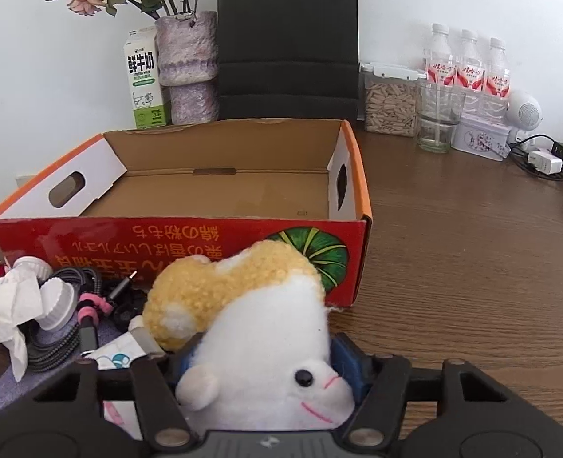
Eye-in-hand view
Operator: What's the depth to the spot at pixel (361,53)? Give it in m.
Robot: approximately 0.58 metres
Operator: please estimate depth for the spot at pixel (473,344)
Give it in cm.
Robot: approximately 19 centimetres
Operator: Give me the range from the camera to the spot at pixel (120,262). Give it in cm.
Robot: approximately 22 centimetres
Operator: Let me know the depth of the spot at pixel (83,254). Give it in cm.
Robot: approximately 22 centimetres
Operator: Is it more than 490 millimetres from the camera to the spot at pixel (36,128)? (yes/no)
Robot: yes
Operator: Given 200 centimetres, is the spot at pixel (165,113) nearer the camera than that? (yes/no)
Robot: yes
